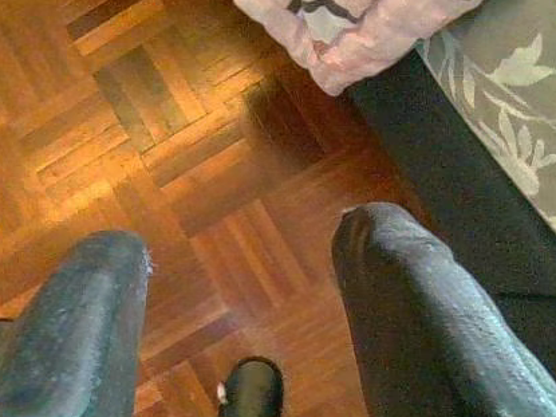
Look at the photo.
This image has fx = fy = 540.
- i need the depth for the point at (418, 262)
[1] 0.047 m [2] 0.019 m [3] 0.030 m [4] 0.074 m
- 4
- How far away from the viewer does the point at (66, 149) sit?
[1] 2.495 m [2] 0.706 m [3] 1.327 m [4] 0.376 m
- 2
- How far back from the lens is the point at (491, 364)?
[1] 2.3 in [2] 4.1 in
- 1
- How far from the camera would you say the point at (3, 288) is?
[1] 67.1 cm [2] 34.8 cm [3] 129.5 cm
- 1
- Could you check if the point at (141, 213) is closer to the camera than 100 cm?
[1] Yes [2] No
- 1
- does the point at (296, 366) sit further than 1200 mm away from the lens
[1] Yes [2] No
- 2
